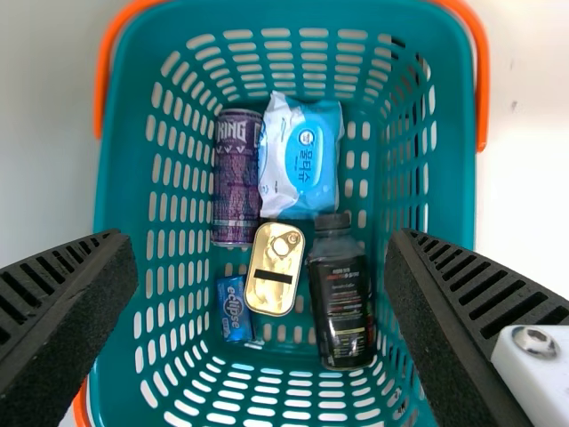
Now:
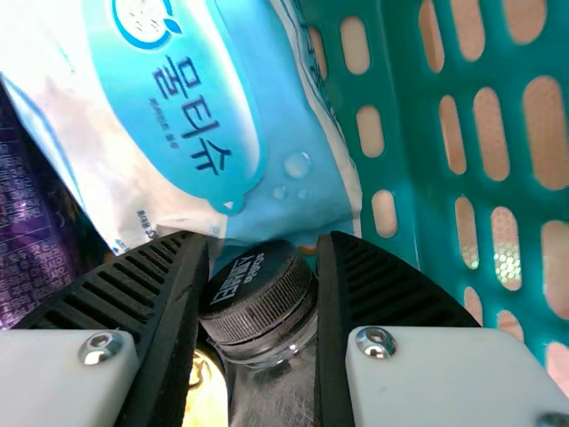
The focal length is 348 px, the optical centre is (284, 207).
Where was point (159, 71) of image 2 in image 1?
[302, 151]
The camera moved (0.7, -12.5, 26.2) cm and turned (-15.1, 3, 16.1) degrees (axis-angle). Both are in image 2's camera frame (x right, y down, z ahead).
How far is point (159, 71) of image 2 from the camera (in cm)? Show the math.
Same point in image 1: (302, 151)
Lens distortion: small
Without the rotation = (302, 151) rotated by (15.1, -3, -16.1) degrees = (253, 51)
Disparity in x = 253 - 159 = 94 px
Pixels from centre = 253 - 284 = -31 px
Depth = (focal length · move right - pixels from centre · move ahead) / disparity = (348 · 0.7 - (-31) · 26.2) / 94 = (243.6 - (-812.2)) / 94 = 1055.8 / 94 = 11.2 cm
